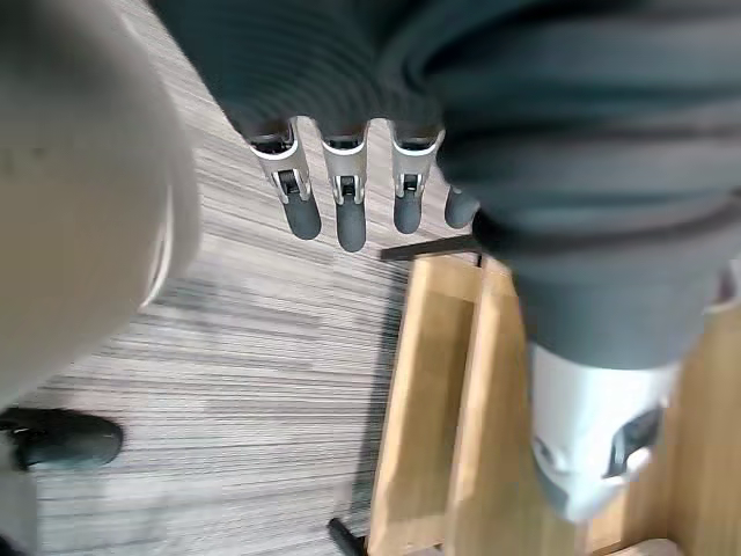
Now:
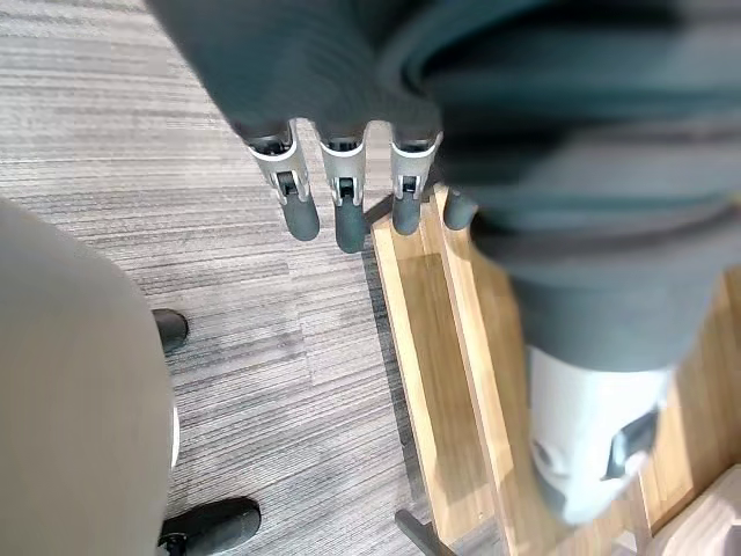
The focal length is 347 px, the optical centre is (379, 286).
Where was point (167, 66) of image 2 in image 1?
hidden
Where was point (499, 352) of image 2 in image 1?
[494, 393]
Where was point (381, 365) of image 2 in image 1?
[373, 376]
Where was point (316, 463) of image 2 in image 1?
[283, 443]
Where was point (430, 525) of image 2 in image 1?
[362, 539]
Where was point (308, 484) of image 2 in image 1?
[270, 458]
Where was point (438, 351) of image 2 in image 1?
[428, 382]
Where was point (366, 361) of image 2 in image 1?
[361, 368]
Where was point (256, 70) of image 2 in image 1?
on the gripper
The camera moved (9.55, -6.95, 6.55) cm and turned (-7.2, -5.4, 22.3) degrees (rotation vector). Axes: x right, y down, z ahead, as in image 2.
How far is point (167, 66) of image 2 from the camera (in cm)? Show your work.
Match in image 1: hidden, so can't triangulate
Depth by eye ≈ 52.1 cm
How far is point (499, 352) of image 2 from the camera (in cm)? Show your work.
Match in image 1: (494, 393)
Lens distortion: small
With the camera's turn undone = (494, 393) rotated by (7.2, 5.4, -22.3) degrees = (553, 293)
Shift in y = 293 − 352 = -59 px
Pixels from centre = 293 − 286 = 7 px
Depth = (focal length × move down − pixels from centre × move ahead) / shift = (347 × (-6.95) − 7 × 6.55) / (-59) = (-2411.65 − 45.85) / (-59) = -2457.5 / (-59) = 41.7 cm
